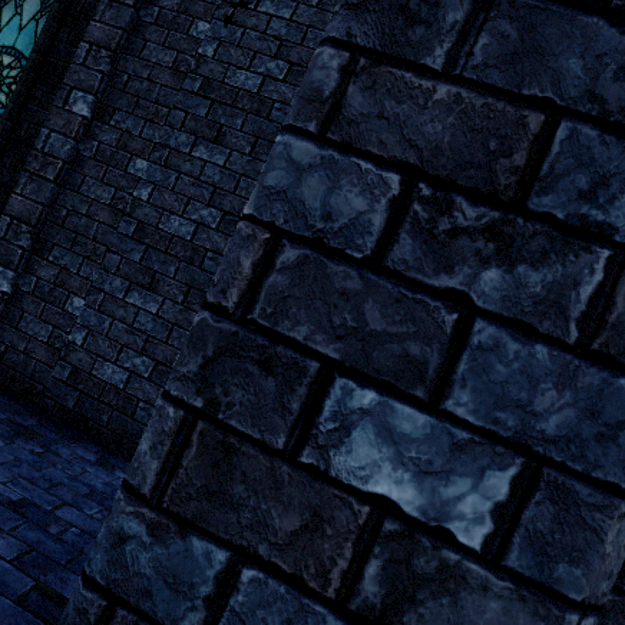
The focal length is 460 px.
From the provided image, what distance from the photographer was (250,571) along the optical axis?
0.78 metres

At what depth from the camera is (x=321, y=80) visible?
2.93 ft

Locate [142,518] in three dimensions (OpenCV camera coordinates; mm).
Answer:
(-317, 382, 801)

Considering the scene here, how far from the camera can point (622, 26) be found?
88cm

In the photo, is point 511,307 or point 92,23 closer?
point 511,307

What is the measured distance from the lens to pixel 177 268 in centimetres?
427

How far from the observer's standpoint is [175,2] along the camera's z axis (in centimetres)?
462

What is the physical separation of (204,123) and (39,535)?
3.75m

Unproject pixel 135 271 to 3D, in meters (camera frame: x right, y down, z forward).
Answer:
(-1.73, -0.39, 4.29)

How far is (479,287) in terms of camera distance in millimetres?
829

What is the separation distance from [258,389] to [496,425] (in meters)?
0.40

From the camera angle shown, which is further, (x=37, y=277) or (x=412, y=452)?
(x=37, y=277)

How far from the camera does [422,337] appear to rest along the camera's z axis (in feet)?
2.70

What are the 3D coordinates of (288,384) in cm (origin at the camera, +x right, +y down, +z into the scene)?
(-5, 13, 82)

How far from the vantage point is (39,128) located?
4.76m

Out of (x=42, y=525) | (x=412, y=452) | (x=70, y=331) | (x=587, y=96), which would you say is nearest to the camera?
(x=412, y=452)

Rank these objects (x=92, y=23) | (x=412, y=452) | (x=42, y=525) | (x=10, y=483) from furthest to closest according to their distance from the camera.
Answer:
(x=92, y=23) > (x=10, y=483) > (x=42, y=525) > (x=412, y=452)

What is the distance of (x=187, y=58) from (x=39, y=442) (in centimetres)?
386

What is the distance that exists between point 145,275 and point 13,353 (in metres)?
1.57

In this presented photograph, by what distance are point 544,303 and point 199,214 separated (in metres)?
3.91

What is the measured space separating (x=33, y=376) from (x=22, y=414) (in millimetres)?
498

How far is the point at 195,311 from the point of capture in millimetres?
4207
